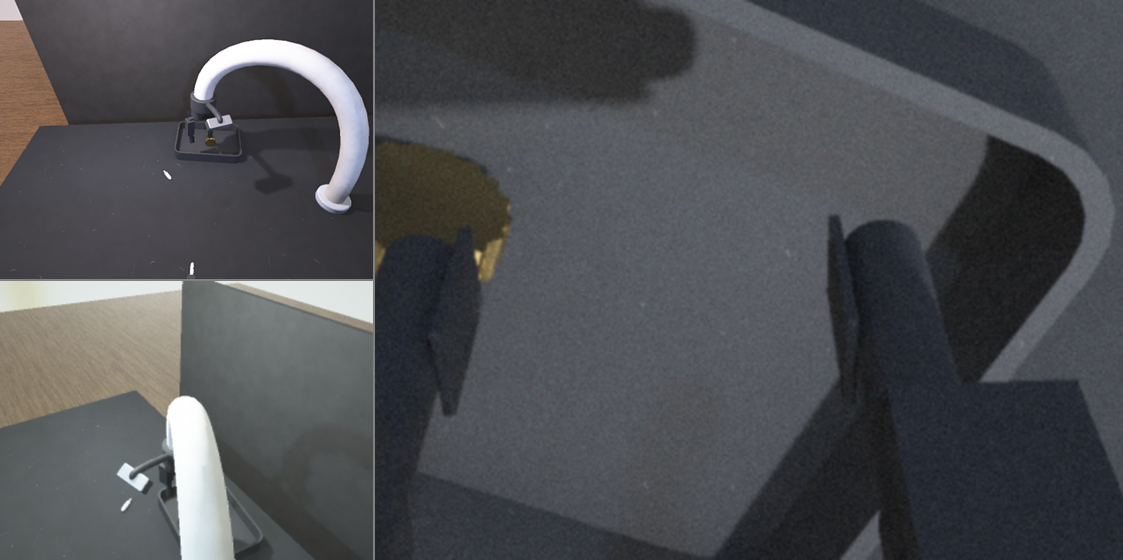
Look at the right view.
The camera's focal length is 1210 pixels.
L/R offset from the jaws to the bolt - left 5 centimetres
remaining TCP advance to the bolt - 5 centimetres
